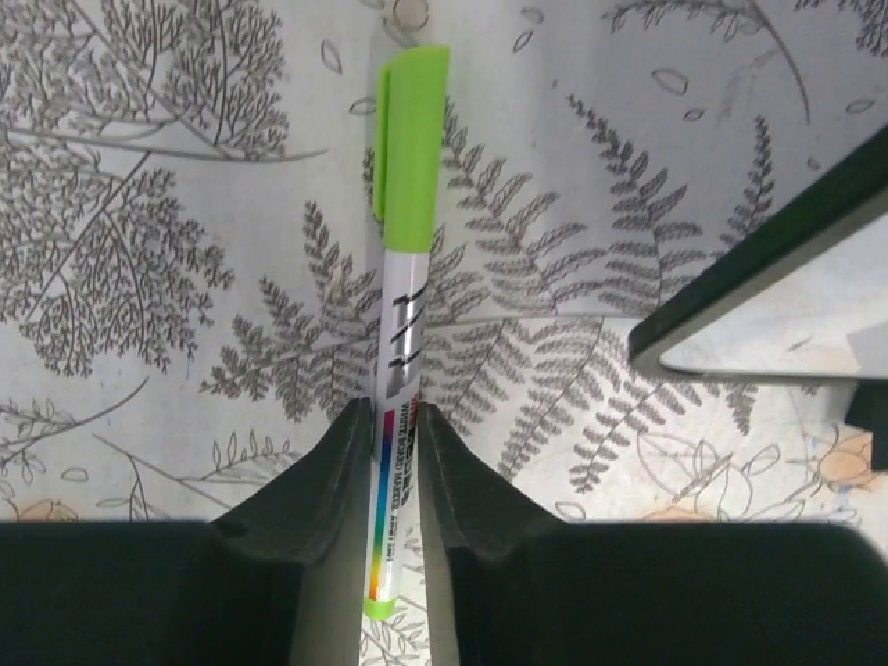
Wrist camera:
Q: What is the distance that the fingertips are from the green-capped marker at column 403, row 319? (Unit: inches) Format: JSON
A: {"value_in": 1.0}
